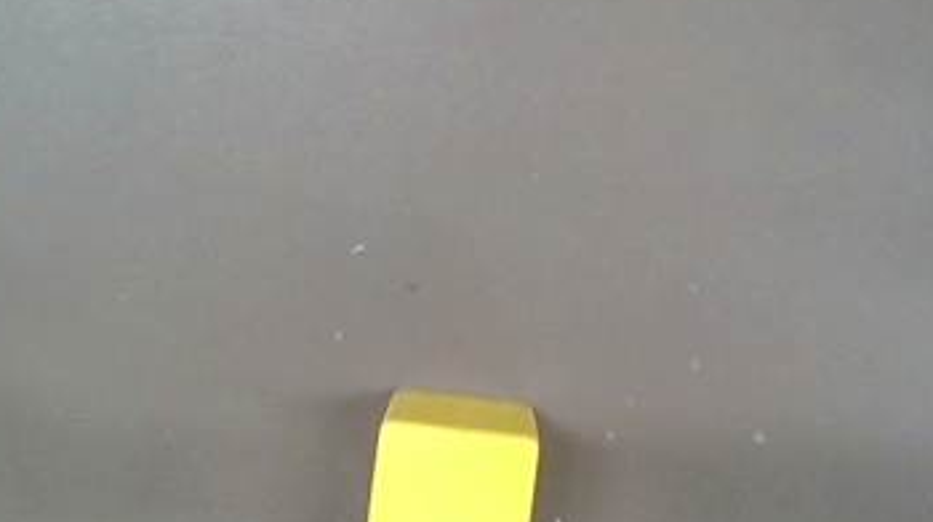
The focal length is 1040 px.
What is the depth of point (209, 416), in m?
0.367
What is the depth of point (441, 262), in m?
0.360
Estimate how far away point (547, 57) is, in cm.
35.2
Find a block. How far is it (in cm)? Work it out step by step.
Position in the image: (454, 488)
Edges: (372, 481), (533, 500)
Span in pixels = √((533 - 372)² + (500 - 481)²) = 162 px
Physical span ≈ 5.0 cm
Depth = focal length × physical span / span in pixels = 1040 × 5.0 / 162 = 32.1 cm
